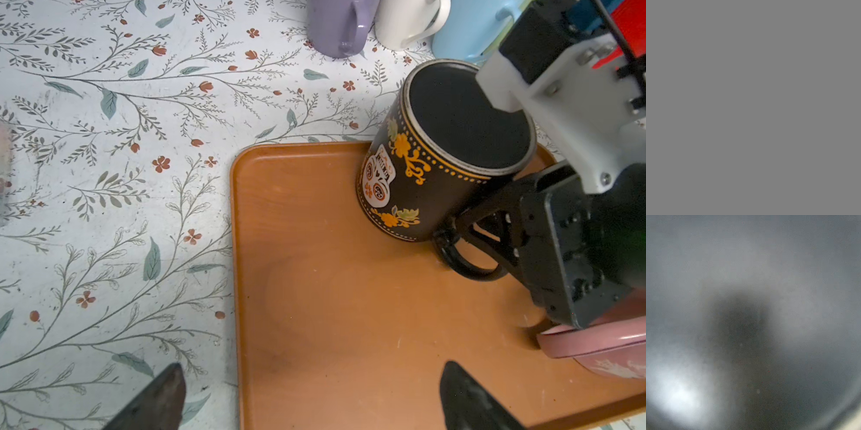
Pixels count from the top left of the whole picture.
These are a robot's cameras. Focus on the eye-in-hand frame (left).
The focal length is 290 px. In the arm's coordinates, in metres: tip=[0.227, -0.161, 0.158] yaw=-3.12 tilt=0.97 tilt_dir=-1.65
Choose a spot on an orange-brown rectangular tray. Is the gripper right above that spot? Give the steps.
Orange-brown rectangular tray: pixel (301, 312)
Going straight down, the gripper lands at: (282, 382)
Gap right in the image ≈ 0.014 m
Gap up in the image ≈ 0.048 m
Image right, in the arm's axes = (cos(yaw), sin(yaw)) = (cos(-3.12), sin(-3.12)) = (-1.000, -0.022)
Image up, in the arm's axes = (-sin(yaw), cos(yaw)) = (0.022, -1.000)
Move = gap right × image right + gap up × image up = 0.014 × (-1.000, -0.022) + 0.048 × (0.022, -1.000) = (-0.013, -0.048) m
New position = tip + move = (0.227, -0.161) + (-0.013, -0.048) = (0.214, -0.209) m
Length of the move = √((-0.013)² + (-0.048)²) = 0.050 m
Lined up (within 0.02 m)? 0.050 ≥ 0.02, so no
